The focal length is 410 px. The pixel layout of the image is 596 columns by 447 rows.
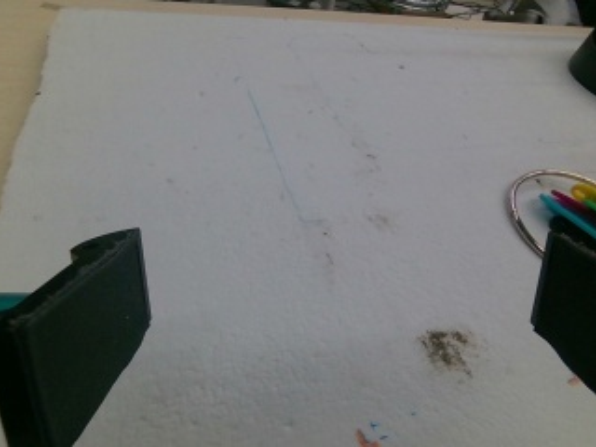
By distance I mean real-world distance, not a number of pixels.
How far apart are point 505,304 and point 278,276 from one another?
109 mm

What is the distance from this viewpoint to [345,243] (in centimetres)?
20.2

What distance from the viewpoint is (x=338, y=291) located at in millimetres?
181

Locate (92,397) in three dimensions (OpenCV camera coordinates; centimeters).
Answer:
(-3.5, 3.0, 6.8)

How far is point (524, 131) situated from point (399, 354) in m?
0.233

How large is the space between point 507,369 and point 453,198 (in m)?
0.104

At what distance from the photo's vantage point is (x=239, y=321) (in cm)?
16.4

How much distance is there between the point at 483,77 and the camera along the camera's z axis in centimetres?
36.5

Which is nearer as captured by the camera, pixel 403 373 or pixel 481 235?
pixel 403 373

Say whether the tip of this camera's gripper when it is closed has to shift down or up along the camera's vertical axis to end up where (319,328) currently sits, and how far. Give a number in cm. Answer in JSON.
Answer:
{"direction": "down", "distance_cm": 3.6}

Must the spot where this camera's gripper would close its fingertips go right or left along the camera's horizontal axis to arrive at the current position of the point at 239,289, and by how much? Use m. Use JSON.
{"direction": "left", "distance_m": 0.035}

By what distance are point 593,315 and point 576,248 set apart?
14 mm

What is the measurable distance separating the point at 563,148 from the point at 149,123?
11.59 inches

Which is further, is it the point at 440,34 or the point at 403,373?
the point at 440,34

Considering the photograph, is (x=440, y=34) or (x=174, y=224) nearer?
(x=174, y=224)

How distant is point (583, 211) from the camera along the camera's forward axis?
232 millimetres

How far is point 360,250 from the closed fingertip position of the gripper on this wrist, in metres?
0.089

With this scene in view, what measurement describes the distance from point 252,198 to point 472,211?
0.127 meters

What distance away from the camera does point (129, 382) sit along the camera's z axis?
0.464 feet

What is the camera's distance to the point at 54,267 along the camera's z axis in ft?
0.553

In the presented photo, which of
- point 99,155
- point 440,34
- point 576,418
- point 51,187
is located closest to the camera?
point 576,418

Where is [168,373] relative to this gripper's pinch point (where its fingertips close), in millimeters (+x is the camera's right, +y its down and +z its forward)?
(-57, 47, 32)

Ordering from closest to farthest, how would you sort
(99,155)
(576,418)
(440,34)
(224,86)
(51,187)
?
(576,418)
(51,187)
(99,155)
(224,86)
(440,34)

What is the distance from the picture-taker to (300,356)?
0.518 ft

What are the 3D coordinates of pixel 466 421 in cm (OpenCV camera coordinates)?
(6.3, 7.4, 15.0)

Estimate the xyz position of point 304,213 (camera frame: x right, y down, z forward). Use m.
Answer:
(0.003, -0.005, 0.212)

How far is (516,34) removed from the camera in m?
0.465
